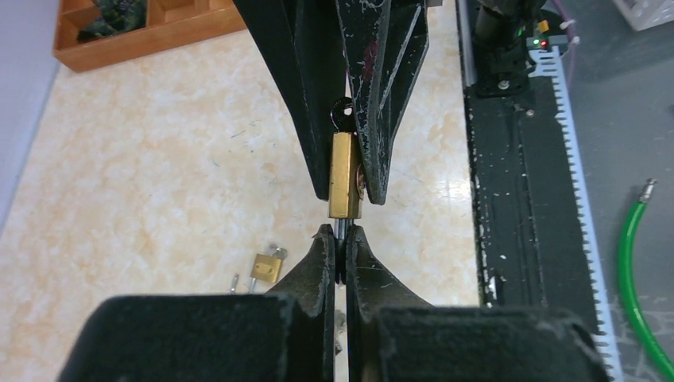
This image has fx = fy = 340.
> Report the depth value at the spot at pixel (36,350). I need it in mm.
It's about 462 millimeters away.
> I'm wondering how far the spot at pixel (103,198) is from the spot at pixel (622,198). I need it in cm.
Estimated: 71.1 centimeters.
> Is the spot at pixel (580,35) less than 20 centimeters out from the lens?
No
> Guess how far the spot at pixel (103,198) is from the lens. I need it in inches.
Around 20.5 inches.
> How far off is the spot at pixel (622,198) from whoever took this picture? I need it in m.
0.407 meters or so.
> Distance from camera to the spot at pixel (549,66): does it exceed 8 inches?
Yes
